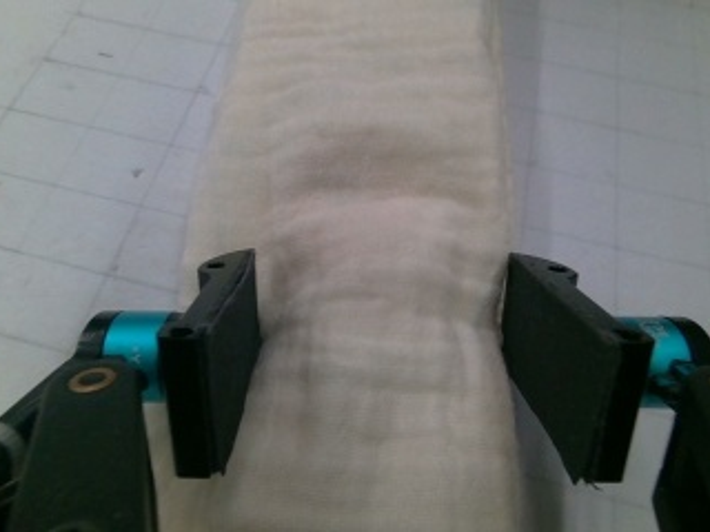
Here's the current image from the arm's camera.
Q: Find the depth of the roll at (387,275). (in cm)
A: About 8.6cm.
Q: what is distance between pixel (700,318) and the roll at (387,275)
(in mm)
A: About 85mm.
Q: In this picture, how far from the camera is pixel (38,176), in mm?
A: About 122mm.
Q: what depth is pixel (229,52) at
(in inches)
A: About 5.8in.
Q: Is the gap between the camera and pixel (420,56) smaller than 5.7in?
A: Yep.
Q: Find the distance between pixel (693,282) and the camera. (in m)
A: About 0.124m.
